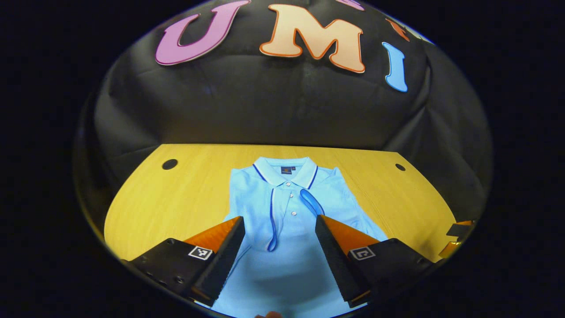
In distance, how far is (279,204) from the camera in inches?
10.28

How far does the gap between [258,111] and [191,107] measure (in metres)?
0.210

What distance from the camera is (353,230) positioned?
0.106m

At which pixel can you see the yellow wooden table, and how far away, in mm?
[176, 198], 219 mm

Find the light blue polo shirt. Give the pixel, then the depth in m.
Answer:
[287,265], 0.152 m

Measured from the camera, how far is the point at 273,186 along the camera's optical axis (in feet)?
0.981

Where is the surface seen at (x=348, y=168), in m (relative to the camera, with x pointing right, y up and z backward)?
(0.184, -0.019, -0.367)

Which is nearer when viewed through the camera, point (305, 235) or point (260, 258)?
point (260, 258)

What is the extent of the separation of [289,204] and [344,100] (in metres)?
0.378

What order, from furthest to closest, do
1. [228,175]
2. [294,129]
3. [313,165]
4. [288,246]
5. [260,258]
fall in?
[294,129] → [313,165] → [228,175] → [288,246] → [260,258]

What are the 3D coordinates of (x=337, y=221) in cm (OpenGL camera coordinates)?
(5.7, -7.0, -12.8)

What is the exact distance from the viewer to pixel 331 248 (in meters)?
0.091

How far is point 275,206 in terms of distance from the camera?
10.13 inches

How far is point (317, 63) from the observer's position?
0.975 ft

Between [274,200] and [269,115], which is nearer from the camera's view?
[274,200]

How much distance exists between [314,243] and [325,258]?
3.5 centimetres

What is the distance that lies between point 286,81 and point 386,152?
19.99 inches

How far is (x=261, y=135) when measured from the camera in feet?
1.382

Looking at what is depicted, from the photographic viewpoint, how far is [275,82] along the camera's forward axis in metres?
0.328
